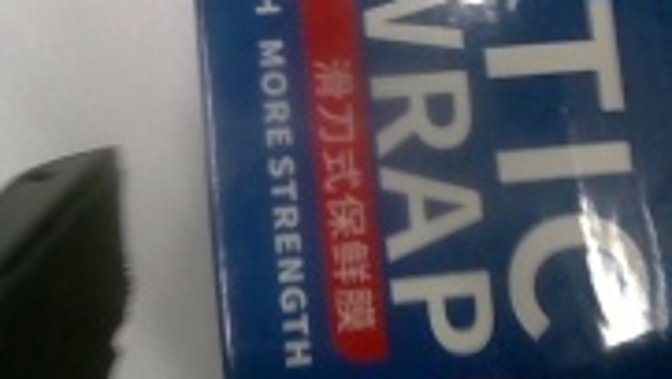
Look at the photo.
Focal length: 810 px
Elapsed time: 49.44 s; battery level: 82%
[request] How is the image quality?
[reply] Slightly blurry and grainy, with some glare
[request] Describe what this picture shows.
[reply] A close-up of a blue box of wrap with white lettering and a red label with Chinese characters, lying on a pale surface with a dark shape at the left edge.
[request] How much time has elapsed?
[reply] The elapsed time is 49.44 s.
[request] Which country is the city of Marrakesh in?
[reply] Morocco
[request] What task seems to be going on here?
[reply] Possibly reaching for or moving a package
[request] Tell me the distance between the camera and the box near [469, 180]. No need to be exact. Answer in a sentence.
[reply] In this image, the depth of the box near [469, 180] is roughly 85 mm.
